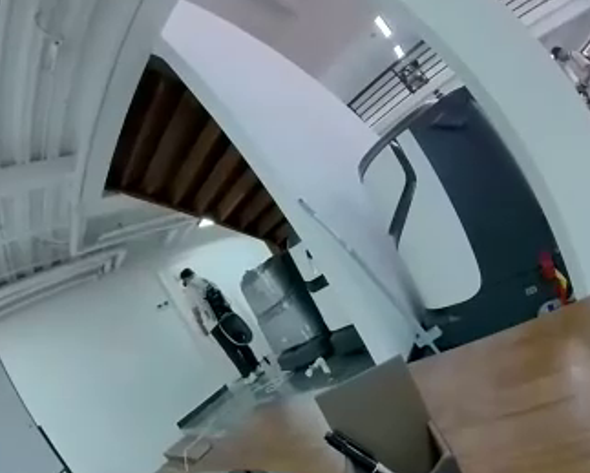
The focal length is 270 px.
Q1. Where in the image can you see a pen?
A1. x=369, y=462

